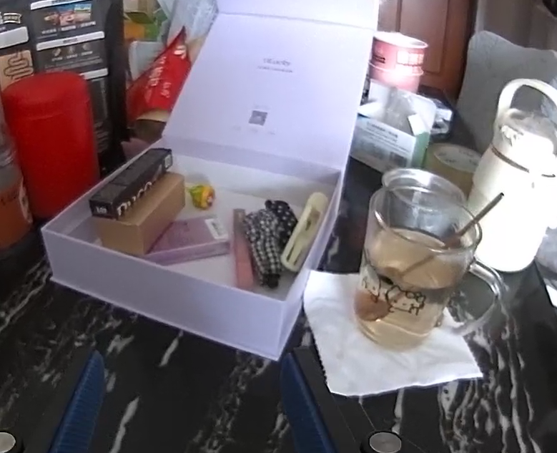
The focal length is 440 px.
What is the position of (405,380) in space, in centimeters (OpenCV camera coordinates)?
(10.2, 11.5, 31.6)

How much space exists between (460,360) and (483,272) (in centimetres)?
13.6

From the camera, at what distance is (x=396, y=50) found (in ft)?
1.889

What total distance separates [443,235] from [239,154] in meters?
0.257

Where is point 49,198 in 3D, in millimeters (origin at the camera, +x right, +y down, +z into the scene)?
(-246, -32, 431)

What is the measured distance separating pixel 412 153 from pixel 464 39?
3665mm

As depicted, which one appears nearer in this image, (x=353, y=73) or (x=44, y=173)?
(x=44, y=173)

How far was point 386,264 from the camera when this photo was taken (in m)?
0.298

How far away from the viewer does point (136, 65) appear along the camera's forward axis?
666mm

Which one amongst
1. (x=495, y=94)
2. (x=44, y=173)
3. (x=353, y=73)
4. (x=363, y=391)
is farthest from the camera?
(x=495, y=94)

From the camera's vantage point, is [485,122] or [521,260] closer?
[521,260]

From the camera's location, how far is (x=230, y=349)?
0.329 meters

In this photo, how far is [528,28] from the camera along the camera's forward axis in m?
2.465

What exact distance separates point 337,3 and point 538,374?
48.1 centimetres

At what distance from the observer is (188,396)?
289 millimetres

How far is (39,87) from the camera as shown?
1.282 feet

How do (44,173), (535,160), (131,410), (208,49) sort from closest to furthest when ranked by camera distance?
(131,410) < (535,160) < (44,173) < (208,49)

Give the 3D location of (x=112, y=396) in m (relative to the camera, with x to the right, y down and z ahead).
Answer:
(-0.114, 0.121, 0.279)

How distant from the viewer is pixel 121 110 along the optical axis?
1.763 feet

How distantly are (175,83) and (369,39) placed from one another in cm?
26.2

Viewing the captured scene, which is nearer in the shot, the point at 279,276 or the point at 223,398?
the point at 223,398

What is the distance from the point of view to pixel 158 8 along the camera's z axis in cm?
72.1

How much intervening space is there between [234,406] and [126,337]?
4.14 inches
